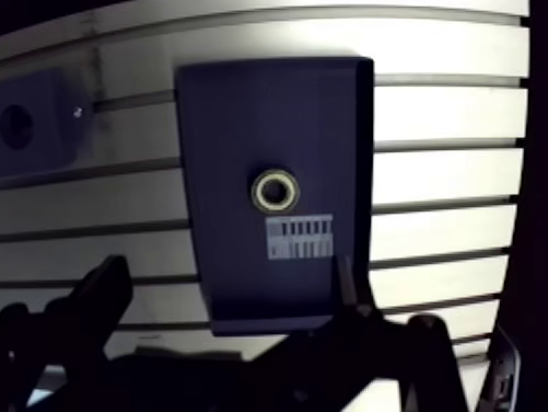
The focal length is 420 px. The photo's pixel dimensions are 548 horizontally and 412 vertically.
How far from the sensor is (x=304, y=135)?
0.957 feet

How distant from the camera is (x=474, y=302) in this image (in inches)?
14.03

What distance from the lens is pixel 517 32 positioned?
26.3 centimetres

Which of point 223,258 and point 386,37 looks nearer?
point 386,37

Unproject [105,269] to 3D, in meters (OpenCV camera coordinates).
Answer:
(-0.065, 0.024, 0.152)

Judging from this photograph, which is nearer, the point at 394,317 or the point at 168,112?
the point at 168,112

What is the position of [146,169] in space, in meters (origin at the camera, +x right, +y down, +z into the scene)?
(-0.099, -0.028, 0.313)

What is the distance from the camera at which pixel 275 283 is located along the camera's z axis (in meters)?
0.336

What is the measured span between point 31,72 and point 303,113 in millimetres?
202

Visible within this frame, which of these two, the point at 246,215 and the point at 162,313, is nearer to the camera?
the point at 246,215

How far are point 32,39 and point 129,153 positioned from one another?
0.124 m

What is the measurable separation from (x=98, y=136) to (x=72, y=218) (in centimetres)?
7.6

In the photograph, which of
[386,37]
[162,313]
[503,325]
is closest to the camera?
[386,37]

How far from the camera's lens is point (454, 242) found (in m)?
0.330

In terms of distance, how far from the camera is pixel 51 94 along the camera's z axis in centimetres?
26.2

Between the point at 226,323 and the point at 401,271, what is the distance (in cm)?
15.2

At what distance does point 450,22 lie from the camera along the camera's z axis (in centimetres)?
26.4

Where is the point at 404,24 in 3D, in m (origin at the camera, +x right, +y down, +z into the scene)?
(0.090, -0.129, 0.266)

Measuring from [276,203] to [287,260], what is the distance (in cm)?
5.3

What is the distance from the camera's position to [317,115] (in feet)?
0.941

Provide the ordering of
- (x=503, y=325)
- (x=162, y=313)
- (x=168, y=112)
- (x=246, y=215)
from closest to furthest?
1. (x=168, y=112)
2. (x=246, y=215)
3. (x=162, y=313)
4. (x=503, y=325)

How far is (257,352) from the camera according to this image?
14.68 inches

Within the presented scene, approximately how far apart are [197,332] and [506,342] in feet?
1.055
